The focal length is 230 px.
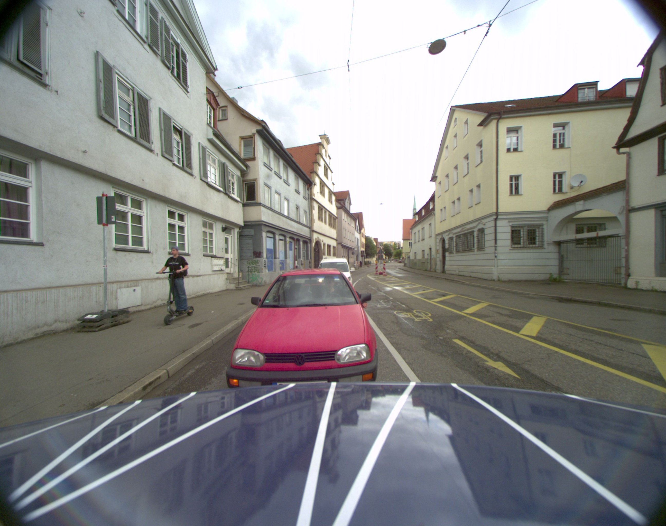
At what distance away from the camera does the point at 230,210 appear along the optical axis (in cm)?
1222

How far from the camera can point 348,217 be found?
136 ft

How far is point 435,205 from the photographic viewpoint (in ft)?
88.7

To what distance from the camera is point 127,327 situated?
5737 mm

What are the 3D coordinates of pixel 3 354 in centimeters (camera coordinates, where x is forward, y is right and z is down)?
(398, -563, 150)

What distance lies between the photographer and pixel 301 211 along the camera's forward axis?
70.1 feet

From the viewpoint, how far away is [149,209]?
24.1 feet

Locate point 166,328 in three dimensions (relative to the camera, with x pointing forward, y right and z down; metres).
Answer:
(5.31, -3.82, 1.43)

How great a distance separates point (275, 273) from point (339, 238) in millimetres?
22864

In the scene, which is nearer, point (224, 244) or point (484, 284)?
point (224, 244)

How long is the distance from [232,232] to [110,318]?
8.56m

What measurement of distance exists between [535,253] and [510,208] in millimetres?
3330

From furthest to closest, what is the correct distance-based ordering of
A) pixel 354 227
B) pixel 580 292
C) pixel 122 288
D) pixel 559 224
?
pixel 354 227 → pixel 559 224 → pixel 580 292 → pixel 122 288

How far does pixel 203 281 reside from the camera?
32.8 feet

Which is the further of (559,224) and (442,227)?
(442,227)

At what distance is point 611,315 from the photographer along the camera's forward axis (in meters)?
6.85

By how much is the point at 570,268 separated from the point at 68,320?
75.7 ft

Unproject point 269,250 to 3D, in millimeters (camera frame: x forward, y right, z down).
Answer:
(15513, -4272, -1025)

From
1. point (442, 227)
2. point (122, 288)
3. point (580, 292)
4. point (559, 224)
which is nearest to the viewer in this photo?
point (122, 288)

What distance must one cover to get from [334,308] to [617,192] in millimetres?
15586

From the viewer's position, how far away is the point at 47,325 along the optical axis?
4623 millimetres

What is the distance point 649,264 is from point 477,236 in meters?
8.59

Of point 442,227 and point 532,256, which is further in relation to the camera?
point 442,227
